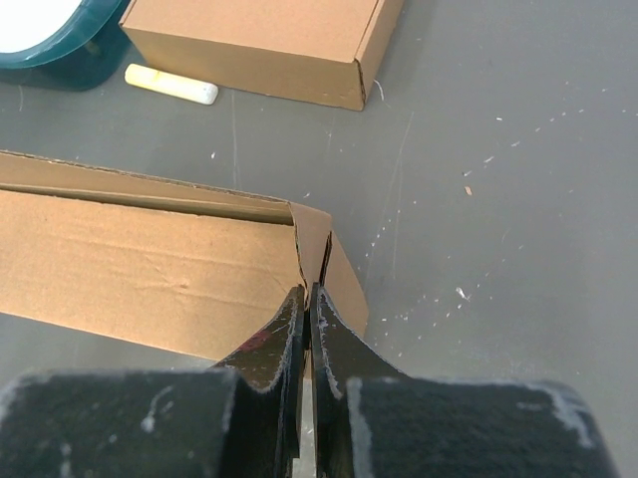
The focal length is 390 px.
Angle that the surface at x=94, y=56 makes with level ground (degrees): 70°
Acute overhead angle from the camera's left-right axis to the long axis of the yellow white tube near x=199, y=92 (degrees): 22°
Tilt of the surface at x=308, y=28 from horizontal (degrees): 0°
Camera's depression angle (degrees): 69°
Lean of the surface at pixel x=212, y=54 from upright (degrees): 6°
